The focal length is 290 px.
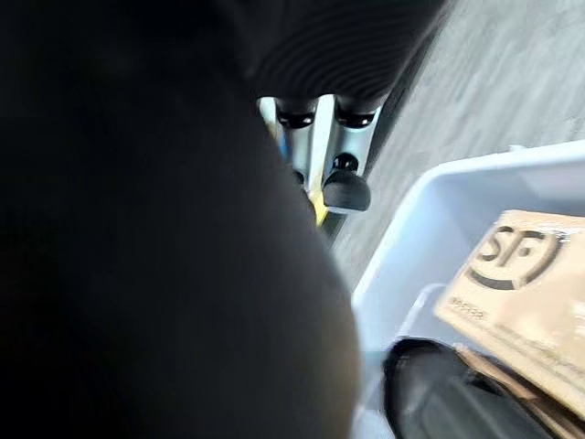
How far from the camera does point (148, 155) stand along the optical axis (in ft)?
0.161

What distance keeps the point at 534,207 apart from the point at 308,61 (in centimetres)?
31.0

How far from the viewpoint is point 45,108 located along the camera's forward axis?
0.143ft

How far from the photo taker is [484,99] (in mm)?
875

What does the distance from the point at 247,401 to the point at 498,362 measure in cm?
27.3

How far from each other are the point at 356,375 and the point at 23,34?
87mm

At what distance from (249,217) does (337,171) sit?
0.279 ft

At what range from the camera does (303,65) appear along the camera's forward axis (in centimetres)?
6.8

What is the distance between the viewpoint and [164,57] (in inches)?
1.88

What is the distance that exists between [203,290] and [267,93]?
0.177 ft

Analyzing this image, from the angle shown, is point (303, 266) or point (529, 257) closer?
point (303, 266)

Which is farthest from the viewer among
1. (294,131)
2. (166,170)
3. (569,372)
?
(569,372)

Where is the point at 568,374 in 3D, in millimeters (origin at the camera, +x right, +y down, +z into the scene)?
(191, 93, 187)

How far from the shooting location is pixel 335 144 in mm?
123

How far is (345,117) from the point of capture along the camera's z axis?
0.356ft

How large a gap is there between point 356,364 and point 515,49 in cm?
117.1

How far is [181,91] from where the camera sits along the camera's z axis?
0.166ft

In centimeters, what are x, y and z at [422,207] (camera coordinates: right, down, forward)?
(17.9, -3.3, 35.9)

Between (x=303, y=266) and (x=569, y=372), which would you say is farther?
(x=569, y=372)

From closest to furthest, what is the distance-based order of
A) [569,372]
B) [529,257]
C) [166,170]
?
1. [166,170]
2. [569,372]
3. [529,257]

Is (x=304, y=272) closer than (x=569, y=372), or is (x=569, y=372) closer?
(x=304, y=272)

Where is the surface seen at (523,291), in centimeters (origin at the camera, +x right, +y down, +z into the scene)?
(19.6, 4.6, 23.2)

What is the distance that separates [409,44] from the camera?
67 mm
